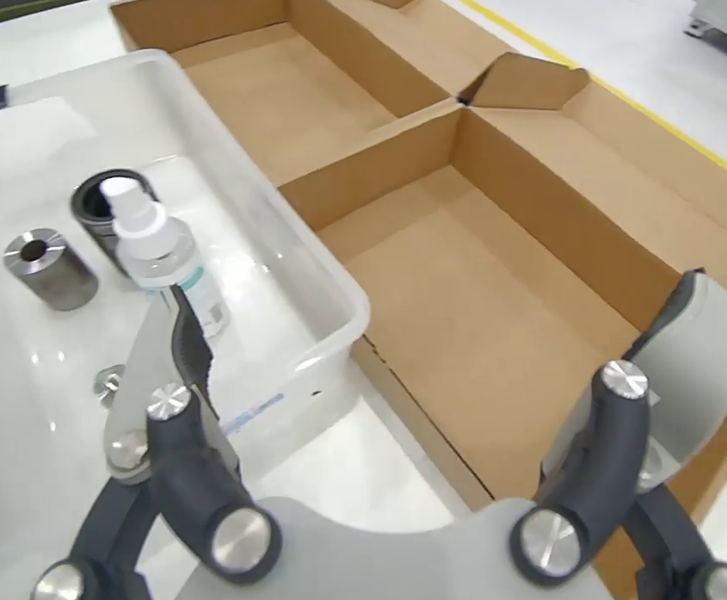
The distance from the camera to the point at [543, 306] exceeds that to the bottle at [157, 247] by thirteen centimetres.
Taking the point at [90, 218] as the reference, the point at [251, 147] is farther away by thirteen centimetres.
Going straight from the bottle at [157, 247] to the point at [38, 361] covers seventeen centimetres.
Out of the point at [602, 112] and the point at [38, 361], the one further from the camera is the point at [602, 112].
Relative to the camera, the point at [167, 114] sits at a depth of thirty-seven centimetres.
